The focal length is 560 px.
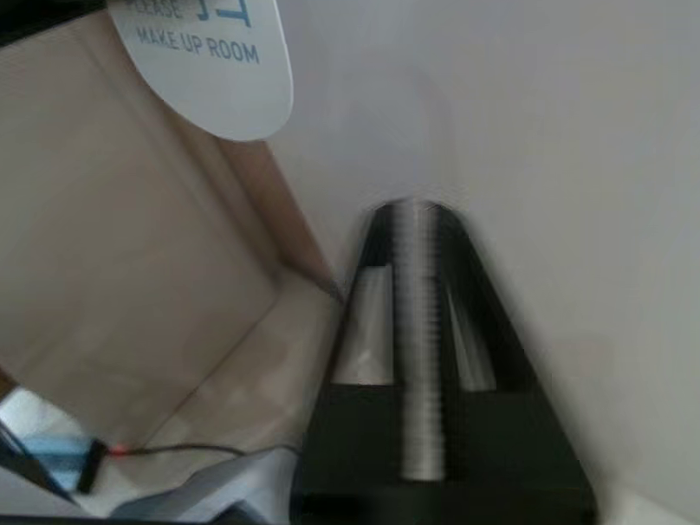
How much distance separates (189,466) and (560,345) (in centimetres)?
67.2

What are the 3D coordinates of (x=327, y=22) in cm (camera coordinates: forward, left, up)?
(45.0, 1.9, 19.5)

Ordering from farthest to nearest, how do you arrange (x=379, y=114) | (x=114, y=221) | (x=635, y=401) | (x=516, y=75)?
(x=114, y=221)
(x=635, y=401)
(x=379, y=114)
(x=516, y=75)

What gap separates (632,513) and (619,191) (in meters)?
0.595

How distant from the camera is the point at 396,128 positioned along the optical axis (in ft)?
1.654

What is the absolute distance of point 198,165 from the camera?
984 millimetres

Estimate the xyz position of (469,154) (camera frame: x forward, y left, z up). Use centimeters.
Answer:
(47.0, -10.0, 9.1)

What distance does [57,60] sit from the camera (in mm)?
759

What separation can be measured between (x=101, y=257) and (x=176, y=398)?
1.105 ft

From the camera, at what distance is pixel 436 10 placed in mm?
372

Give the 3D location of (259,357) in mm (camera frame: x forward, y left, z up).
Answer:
(1045, 168, -174)

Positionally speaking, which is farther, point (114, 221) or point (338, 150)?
point (114, 221)

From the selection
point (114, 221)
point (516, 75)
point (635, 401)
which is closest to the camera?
point (516, 75)

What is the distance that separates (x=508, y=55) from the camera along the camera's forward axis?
365mm

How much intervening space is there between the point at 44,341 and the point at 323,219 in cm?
47.0

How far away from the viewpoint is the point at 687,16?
27.8 cm

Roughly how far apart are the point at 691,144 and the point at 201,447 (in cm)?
89.7

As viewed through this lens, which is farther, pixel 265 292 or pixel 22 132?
pixel 265 292

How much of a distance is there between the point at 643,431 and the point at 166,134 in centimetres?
81.6

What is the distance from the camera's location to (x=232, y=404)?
3.329 feet

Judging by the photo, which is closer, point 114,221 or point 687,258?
point 687,258

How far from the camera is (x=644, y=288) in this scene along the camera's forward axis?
473 mm

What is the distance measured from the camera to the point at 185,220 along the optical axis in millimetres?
1006
